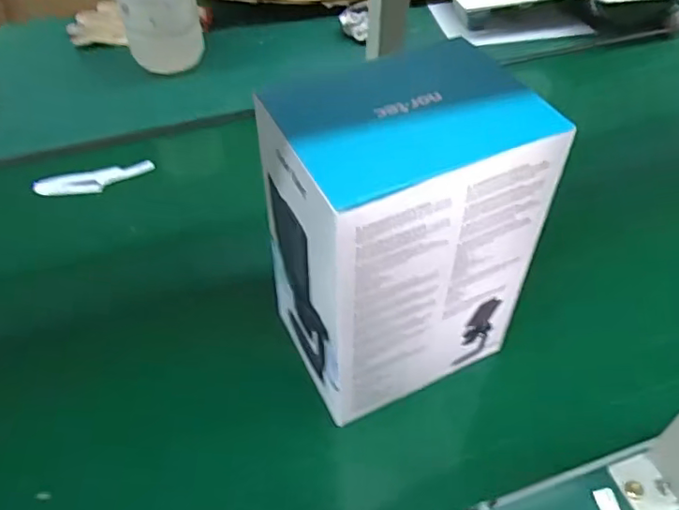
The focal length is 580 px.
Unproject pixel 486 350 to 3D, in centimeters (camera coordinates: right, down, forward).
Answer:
(12.0, 7.7, 47.9)

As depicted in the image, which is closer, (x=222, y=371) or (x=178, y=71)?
(x=222, y=371)

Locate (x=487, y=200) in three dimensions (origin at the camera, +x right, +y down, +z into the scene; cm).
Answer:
(8.3, -3.1, 32.7)

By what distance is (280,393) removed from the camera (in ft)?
2.09

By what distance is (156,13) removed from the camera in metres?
0.72

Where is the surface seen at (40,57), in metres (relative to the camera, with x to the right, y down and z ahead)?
(-0.438, -0.289, 0.844)

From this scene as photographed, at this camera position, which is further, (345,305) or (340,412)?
(340,412)

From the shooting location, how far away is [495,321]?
44.8 cm

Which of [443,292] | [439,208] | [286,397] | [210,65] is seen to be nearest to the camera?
[439,208]

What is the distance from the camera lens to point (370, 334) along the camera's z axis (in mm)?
373

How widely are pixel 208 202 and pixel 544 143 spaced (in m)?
0.45

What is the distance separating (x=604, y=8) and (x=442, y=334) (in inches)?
26.58

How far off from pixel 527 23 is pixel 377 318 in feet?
2.21

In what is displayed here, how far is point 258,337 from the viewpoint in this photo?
2.091 feet

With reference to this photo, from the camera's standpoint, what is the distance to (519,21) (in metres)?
0.85

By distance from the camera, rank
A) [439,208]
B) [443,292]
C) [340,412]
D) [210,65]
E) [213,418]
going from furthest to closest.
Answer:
[210,65] > [213,418] > [340,412] > [443,292] > [439,208]

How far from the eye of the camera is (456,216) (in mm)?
321

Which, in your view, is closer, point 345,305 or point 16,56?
point 345,305

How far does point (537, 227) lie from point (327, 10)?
0.65 m

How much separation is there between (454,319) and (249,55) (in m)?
0.58

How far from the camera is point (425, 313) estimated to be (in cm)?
38.6

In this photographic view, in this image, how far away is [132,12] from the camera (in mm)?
711

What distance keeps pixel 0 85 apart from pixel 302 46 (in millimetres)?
417
